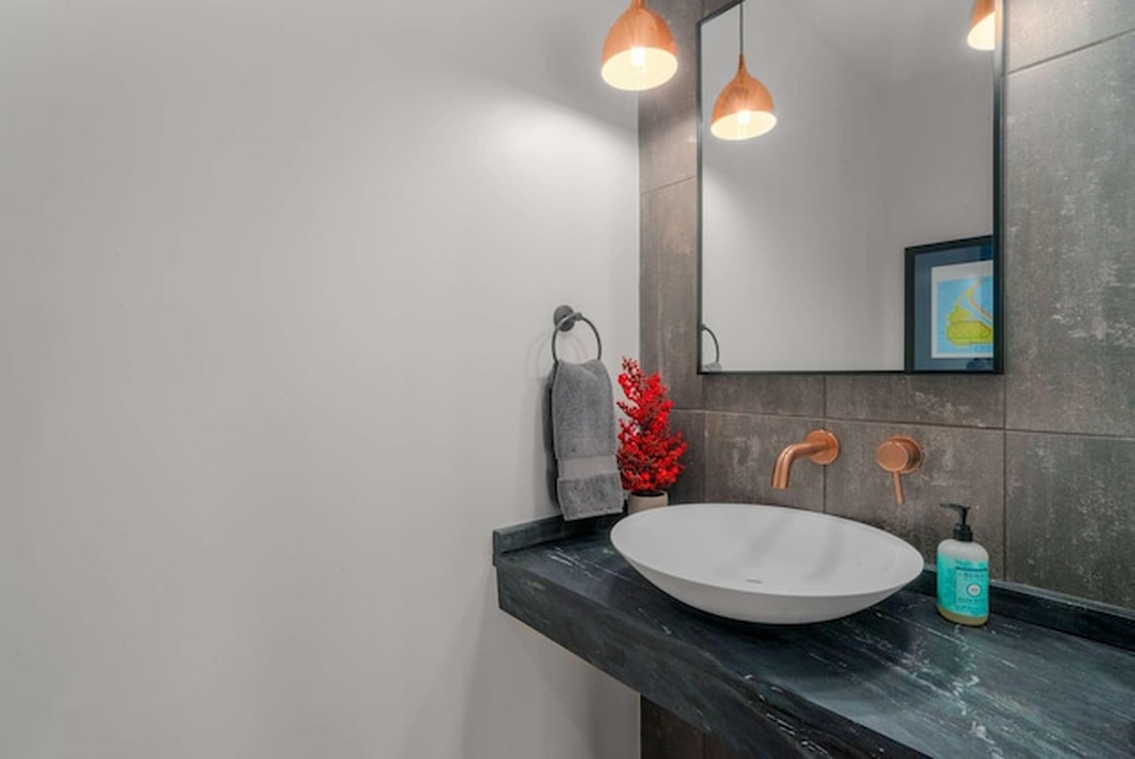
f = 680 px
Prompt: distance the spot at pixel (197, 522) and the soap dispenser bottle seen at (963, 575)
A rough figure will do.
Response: approximately 1.3 meters

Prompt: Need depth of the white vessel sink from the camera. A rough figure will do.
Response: approximately 1.4 meters

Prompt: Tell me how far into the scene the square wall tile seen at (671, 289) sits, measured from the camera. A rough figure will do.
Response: approximately 1.7 meters

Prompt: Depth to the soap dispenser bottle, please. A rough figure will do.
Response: approximately 1.1 meters

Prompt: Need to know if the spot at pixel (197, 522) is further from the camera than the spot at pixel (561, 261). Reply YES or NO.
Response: NO

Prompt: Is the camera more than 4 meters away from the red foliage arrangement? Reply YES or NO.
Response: NO

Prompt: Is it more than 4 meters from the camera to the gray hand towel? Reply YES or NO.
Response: NO

